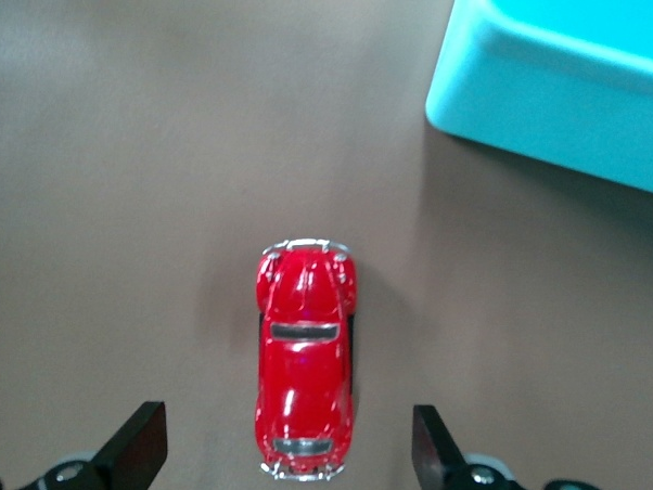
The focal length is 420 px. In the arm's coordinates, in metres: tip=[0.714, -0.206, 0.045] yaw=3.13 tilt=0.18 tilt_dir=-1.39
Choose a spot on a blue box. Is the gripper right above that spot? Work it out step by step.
Blue box: pixel (554, 81)
Where the gripper would land: (296, 403)
Gap right in the picture ≈ 0.088 m
Gap up in the picture ≈ 0.115 m
Picture right, in the arm's axes = (cos(yaw), sin(yaw)) = (cos(3.13), sin(3.13)) = (-1.000, 0.012)
Picture up, in the arm's axes = (-sin(yaw), cos(yaw)) = (-0.012, -1.000)
Move = gap right * picture right + gap up * picture up = 0.088 * (-1.000, 0.012) + 0.115 * (-0.012, -1.000) = (-0.089, -0.114) m
New position = tip + move = (0.714, -0.206) + (-0.089, -0.114) = (0.625, -0.320) m
Length of the move = sqrt((-0.089)^2 + (-0.114)^2) = 0.145 m
Lined up (within 0.02 m)? 0.145 >= 0.02, so no
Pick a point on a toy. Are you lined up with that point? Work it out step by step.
Toy: pixel (307, 275)
Where the gripper would land: (296, 403)
Gap right in the picture ≈ 0.004 m
Gap up in the picture ≈ 0.055 m
Picture right, in the arm's axes = (cos(yaw), sin(yaw)) = (cos(3.13), sin(3.13)) = (-1.000, 0.012)
Picture up, in the arm's axes = (-sin(yaw), cos(yaw)) = (-0.012, -1.000)
Move = gap right * picture right + gap up * picture up = 0.004 * (-1.000, 0.012) + 0.055 * (-0.012, -1.000) = (-0.005, -0.055) m
New position = tip + move = (0.714, -0.206) + (-0.005, -0.055) = (0.709, -0.261) m
Length of the move = sqrt((-0.005)^2 + (-0.055)^2) = 0.055 m
Lined up (within 0.02 m)? 0.055 >= 0.02, so no
